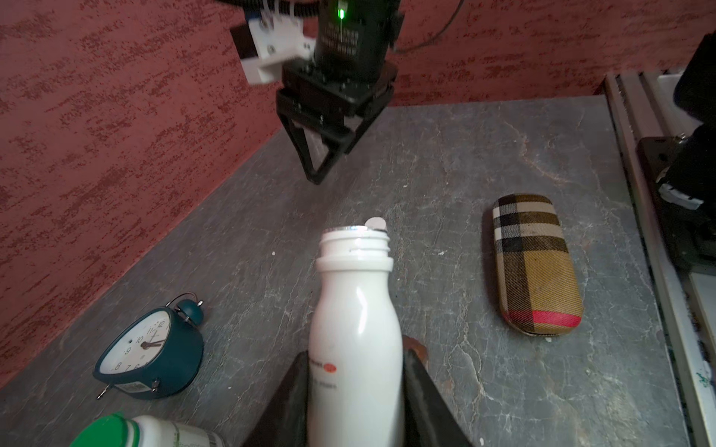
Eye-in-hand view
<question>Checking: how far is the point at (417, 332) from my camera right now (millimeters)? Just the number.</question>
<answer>258</answer>
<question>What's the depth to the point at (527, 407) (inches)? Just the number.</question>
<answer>7.8</answer>
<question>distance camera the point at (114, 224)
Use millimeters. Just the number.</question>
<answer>458</answer>
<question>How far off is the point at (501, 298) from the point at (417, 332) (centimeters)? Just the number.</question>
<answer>8.6</answer>
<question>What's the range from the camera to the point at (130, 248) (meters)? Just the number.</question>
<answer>0.483</answer>
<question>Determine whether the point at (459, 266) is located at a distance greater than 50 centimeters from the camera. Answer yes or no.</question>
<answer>No</answer>
